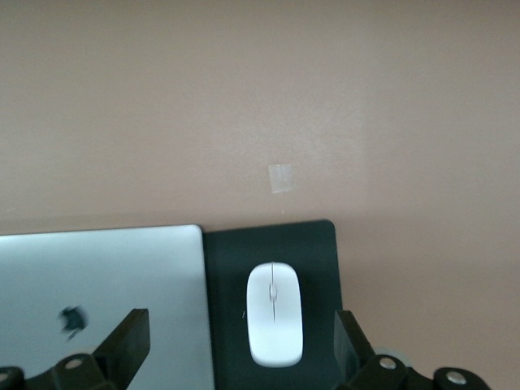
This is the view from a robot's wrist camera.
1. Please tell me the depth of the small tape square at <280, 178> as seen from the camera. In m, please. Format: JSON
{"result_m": 0.345}
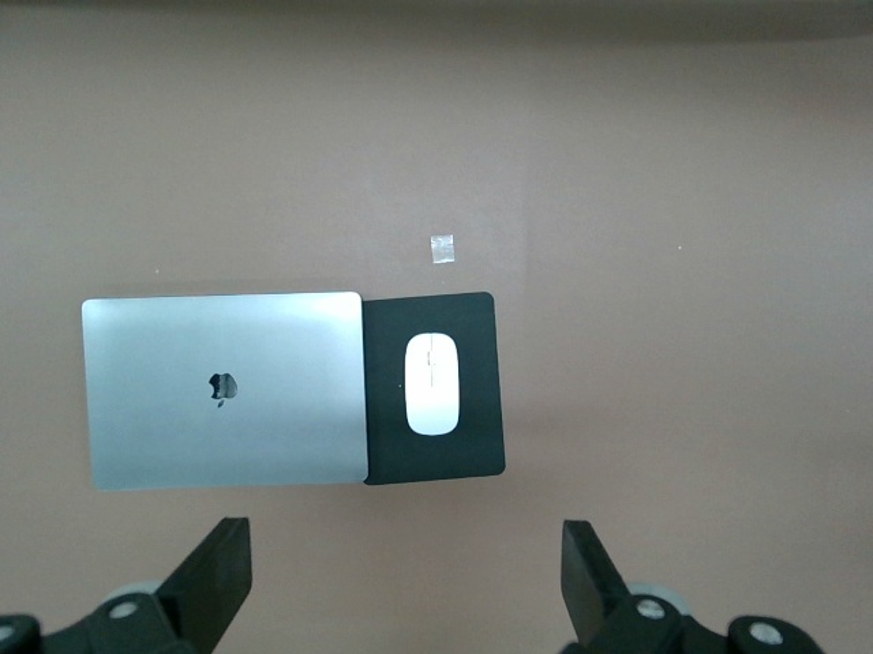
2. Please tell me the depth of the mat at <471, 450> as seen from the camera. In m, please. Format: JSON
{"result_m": 0.592}
